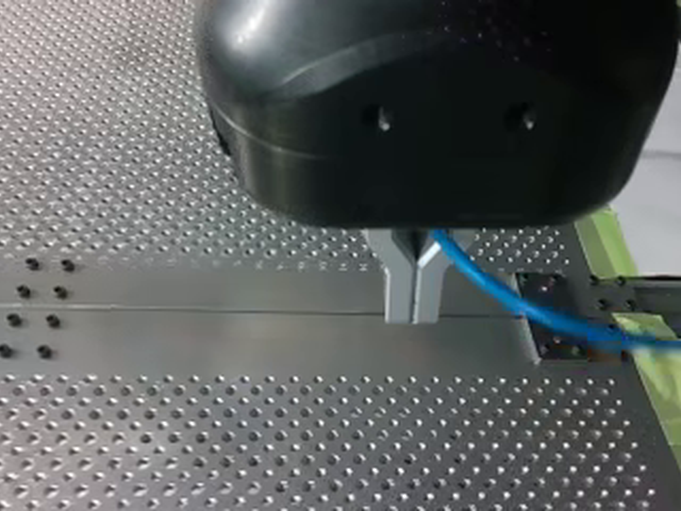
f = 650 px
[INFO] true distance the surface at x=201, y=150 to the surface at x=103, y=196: 11.6 centimetres
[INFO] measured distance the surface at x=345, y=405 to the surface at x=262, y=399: 6.7 centimetres
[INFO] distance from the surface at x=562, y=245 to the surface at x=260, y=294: 32.0 centimetres
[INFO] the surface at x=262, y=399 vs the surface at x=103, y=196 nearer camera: the surface at x=262, y=399
